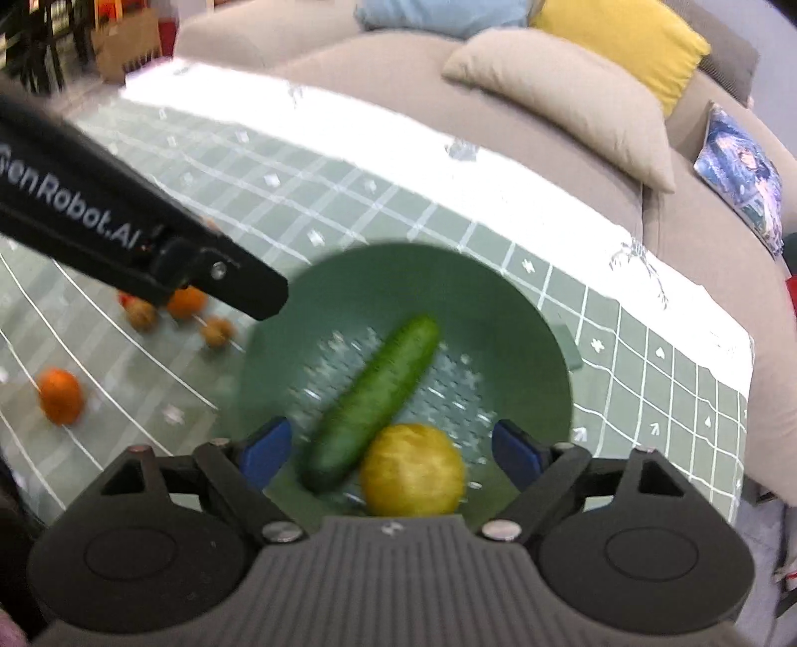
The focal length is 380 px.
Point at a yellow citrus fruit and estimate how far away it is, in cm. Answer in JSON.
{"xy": [411, 470], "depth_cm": 19.8}
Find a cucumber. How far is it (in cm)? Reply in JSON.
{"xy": [377, 394], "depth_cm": 24.1}
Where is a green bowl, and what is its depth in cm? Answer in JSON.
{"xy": [499, 362], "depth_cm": 27.1}
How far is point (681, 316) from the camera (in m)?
0.384
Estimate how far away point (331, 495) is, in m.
0.224
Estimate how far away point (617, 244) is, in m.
0.421
